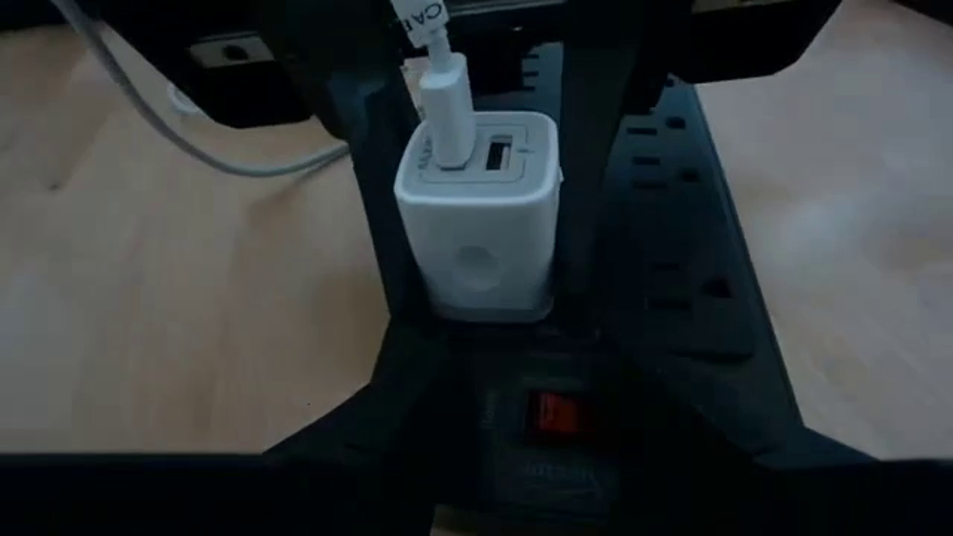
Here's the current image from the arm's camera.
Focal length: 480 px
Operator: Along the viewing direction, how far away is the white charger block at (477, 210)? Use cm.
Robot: In camera coordinates, the white charger block at (477, 210) has a depth of 8.6 cm.
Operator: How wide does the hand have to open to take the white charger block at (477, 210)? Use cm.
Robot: To fit around the white charger block at (477, 210), the fingers should spread 2.9 cm.
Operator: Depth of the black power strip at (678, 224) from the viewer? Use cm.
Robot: Measured from the camera, the black power strip at (678, 224) is 12.9 cm away.
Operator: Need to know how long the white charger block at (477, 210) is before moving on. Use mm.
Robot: Along its longest axis, the white charger block at (477, 210) measures 44 mm.
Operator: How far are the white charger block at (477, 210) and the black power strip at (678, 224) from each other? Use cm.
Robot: The estimated distance from the black power strip at (678, 224) to the white charger block at (477, 210) is 6.9 cm.
